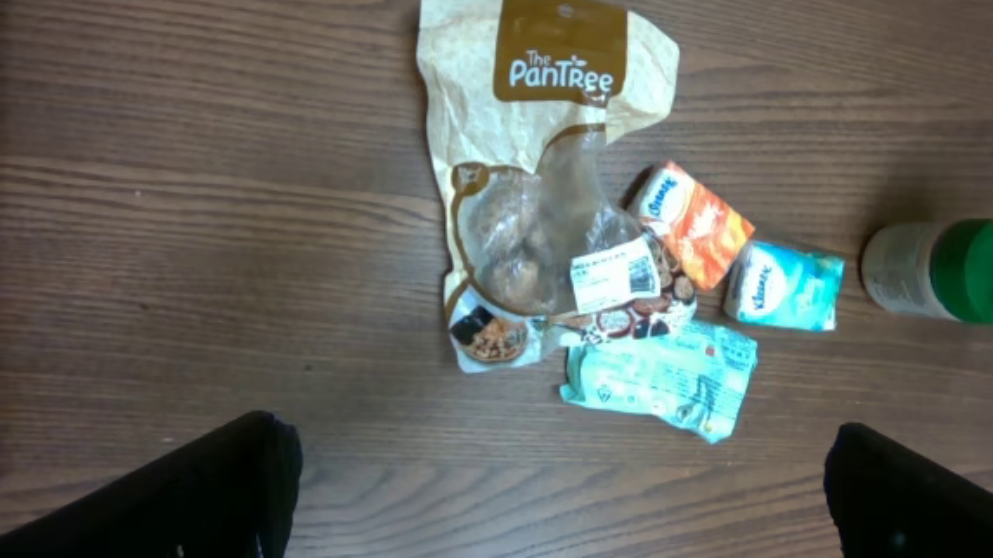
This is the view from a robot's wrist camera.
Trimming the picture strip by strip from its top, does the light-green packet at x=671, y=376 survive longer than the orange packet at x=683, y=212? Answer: Yes.
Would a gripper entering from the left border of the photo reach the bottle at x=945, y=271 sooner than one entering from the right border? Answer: No.
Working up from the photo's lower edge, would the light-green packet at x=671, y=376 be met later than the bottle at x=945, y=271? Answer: No.
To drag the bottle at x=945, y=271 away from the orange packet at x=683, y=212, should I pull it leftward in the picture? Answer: No.
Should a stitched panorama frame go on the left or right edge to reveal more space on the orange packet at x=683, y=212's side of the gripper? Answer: Right.
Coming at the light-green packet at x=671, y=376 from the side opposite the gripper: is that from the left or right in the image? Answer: Right.
